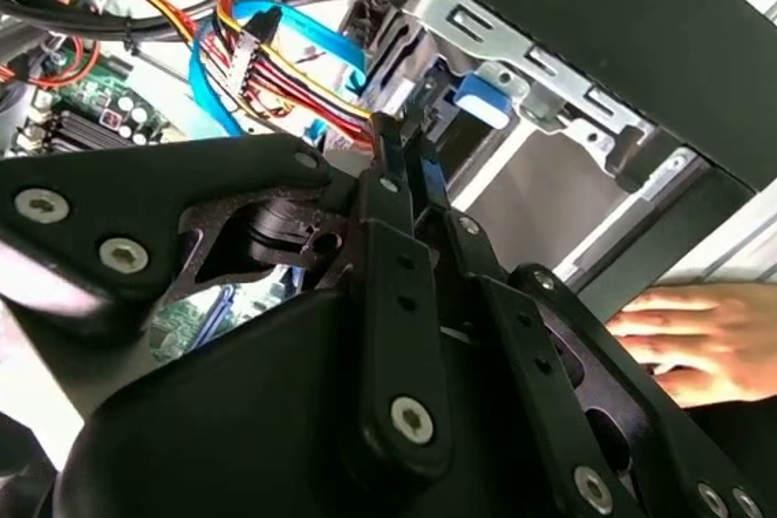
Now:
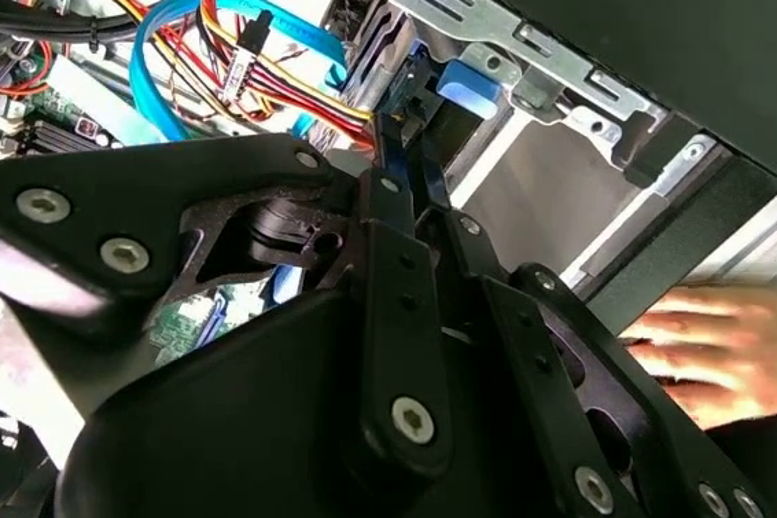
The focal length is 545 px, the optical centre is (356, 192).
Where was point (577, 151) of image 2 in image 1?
[574, 158]
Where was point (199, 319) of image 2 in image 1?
[206, 305]
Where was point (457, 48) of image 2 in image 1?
[473, 64]
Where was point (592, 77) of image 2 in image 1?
[590, 94]
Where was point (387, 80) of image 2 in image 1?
[410, 90]
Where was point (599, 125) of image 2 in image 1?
[594, 136]
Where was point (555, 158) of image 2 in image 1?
[552, 164]
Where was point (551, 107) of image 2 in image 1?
[552, 119]
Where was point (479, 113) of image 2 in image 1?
[491, 122]
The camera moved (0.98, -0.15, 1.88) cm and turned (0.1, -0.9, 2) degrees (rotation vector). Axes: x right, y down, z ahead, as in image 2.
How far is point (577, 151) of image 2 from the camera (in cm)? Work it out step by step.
In image 1: (574, 158)
Lens distortion: small
Without the rotation = (574, 158) rotated by (-0.1, 0.9, -2) degrees = (583, 151)
Shift in x = 583 - 577 = 6 px, too small to triangulate
Depth by eye ≈ 22.2 cm
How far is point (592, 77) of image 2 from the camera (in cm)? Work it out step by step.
In image 1: (590, 94)
Lens distortion: small
Without the rotation = (590, 94) rotated by (-0.1, 0.9, -2) degrees = (597, 86)
Shift in y = 86 - 77 = 9 px, too small to triangulate
Depth by eye ≈ 13.4 cm
